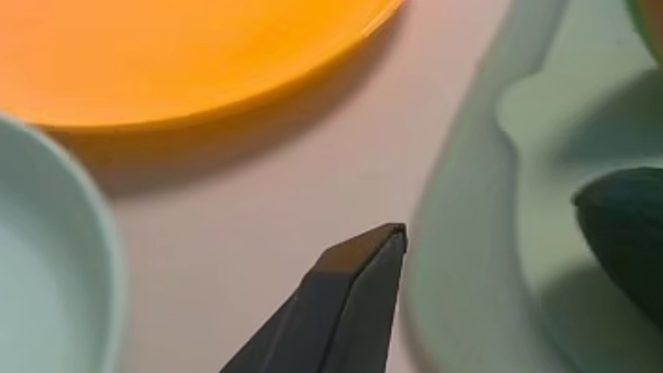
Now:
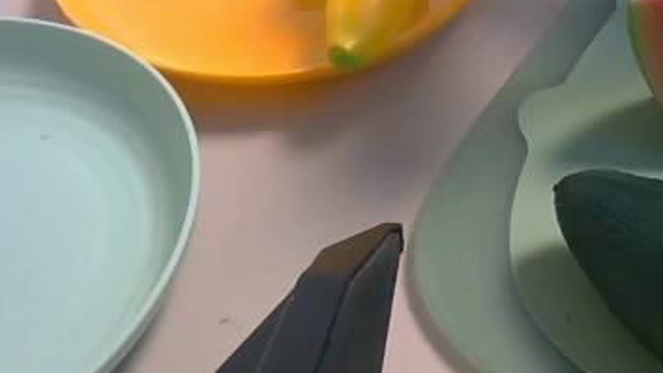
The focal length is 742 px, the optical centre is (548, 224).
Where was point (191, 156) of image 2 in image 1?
[104, 233]
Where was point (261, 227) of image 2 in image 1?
[213, 305]
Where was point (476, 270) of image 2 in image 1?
[490, 313]
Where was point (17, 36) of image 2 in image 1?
out of view
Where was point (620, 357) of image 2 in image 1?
out of view
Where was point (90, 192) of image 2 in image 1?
out of view
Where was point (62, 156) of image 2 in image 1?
out of view
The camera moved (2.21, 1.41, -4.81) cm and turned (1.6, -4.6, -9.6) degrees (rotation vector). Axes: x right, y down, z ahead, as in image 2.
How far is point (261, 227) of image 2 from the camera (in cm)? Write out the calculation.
In image 1: (213, 305)
Lens distortion: small
Corrected for the turn = (213, 305) rotated by (-1.6, 4.6, 9.6) degrees = (271, 272)
Shift in y = 272 - 227 = 45 px
Pixels from centre = 272 - 224 = 48 px
Depth = (focal length * move down - pixels from centre * move ahead) / shift = (742 * 1.41 - 48 * (-4.81)) / 45 = (1046.22 - (-230.88)) / 45 = 1277.1 / 45 = 28.4 cm
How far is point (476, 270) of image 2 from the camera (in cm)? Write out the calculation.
In image 1: (490, 313)
Lens distortion: small
Corrected for the turn = (490, 313) rotated by (-1.6, 4.6, 9.6) degrees = (534, 328)
Shift in x = 534 - 476 = 58 px
Pixels from centre = 534 - 548 = -14 px
Depth = (focal length * move right - pixels from centre * move ahead) / shift = (742 * 2.21 - (-14) * (-4.81)) / 58 = (1639.82 - 67.34) / 58 = 1572.48 / 58 = 27.1 cm
